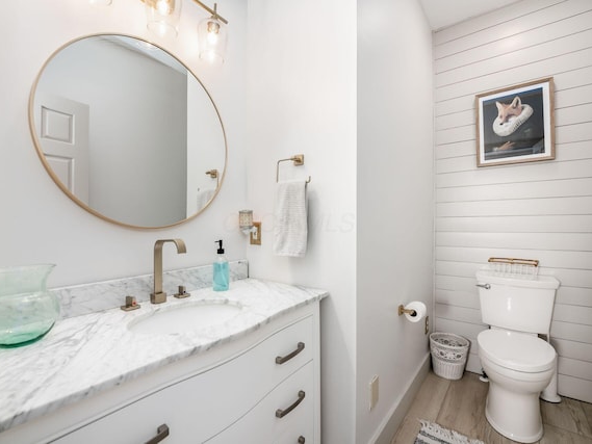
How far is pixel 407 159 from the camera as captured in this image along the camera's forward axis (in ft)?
5.83

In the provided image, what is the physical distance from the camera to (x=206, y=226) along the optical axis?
4.65 ft

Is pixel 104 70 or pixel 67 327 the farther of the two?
pixel 104 70

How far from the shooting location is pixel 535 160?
1.94 metres

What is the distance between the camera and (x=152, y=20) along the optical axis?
1.13m

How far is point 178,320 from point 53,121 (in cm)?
85

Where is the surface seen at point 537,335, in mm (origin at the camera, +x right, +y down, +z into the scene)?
(1544, 727, 1809)

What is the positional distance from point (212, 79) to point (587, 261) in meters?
2.53

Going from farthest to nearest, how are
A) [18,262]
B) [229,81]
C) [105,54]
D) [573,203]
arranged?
[573,203] → [229,81] → [105,54] → [18,262]

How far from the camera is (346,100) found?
123 cm

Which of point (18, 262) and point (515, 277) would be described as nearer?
point (18, 262)

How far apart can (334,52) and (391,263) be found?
1109mm

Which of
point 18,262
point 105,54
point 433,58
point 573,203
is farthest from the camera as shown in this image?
point 433,58

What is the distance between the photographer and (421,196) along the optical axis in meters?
2.05

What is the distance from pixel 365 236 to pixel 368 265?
143mm

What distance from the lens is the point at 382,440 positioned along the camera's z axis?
141 cm

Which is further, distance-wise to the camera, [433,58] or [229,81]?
[433,58]

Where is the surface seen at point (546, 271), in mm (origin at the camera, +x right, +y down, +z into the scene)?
(1685, 336, 1903)

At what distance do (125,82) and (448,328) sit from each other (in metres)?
2.67

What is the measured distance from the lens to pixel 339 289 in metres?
1.25

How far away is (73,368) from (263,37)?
1.71 meters

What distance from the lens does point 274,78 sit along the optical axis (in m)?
1.51

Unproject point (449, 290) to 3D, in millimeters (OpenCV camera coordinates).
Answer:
(1242, 555, 2262)
